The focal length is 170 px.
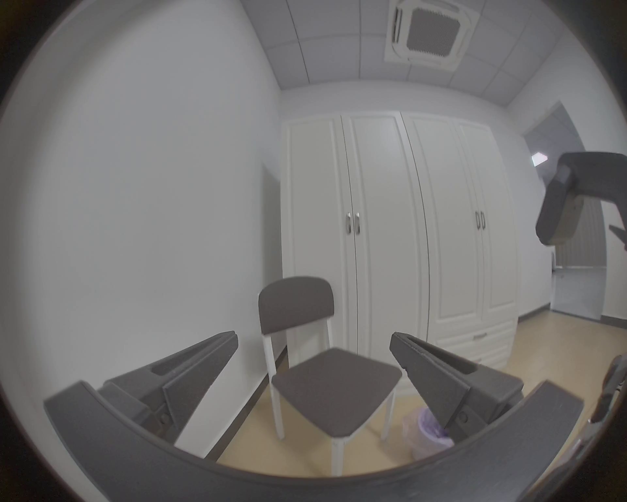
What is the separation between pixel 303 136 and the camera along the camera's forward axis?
929 millimetres

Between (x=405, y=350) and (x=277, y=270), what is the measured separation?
1.353 meters

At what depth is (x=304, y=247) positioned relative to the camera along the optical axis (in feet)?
2.957

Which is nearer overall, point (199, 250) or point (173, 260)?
point (173, 260)

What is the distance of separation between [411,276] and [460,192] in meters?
0.592

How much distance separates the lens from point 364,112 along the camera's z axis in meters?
0.860

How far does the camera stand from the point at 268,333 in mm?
578

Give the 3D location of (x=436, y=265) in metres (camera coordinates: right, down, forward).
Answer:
(0.663, 0.076, 0.784)

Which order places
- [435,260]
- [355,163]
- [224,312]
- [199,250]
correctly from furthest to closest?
[355,163] > [435,260] > [224,312] > [199,250]

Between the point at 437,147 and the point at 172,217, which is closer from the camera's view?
the point at 172,217

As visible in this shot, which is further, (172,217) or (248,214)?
(248,214)

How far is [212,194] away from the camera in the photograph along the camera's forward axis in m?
0.674

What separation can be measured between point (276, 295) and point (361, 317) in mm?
478

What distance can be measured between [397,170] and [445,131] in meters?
0.521

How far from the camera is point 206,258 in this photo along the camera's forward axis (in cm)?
63.4

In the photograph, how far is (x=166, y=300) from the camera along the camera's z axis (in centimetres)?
42.5

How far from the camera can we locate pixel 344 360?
642 mm

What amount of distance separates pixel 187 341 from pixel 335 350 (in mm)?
637

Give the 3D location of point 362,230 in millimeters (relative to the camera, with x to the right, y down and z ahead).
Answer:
(255, -111, 856)

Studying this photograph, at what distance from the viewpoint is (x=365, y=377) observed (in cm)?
50.7

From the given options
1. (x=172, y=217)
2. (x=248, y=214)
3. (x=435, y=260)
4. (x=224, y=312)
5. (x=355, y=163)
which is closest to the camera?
(x=172, y=217)

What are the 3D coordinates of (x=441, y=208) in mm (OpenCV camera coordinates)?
(710, -240, 787)

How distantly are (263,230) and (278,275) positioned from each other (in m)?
0.413
